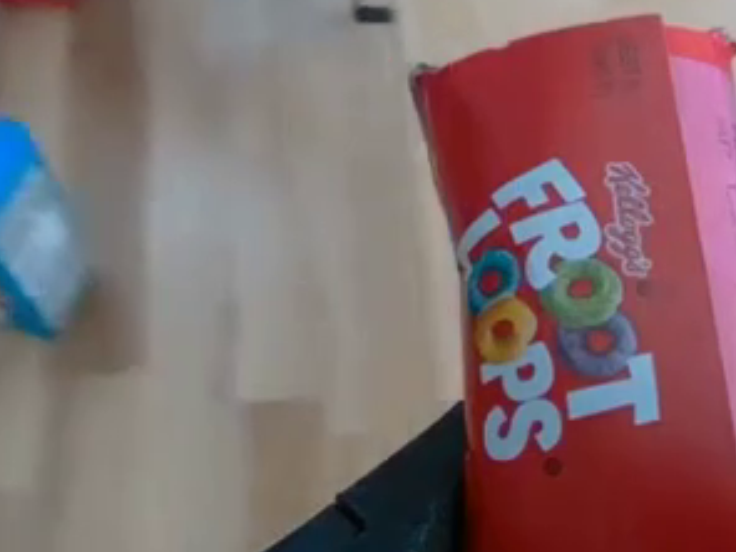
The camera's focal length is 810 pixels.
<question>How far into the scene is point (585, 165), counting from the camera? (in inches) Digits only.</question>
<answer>3.1</answer>
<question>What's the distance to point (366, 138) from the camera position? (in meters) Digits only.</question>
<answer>0.481</answer>
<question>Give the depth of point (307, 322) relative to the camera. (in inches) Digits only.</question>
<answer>17.0</answer>
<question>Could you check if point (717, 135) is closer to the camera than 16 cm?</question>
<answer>Yes</answer>
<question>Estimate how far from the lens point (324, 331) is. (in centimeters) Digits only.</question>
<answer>42.9</answer>
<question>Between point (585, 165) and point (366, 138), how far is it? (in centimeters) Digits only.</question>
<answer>40.8</answer>
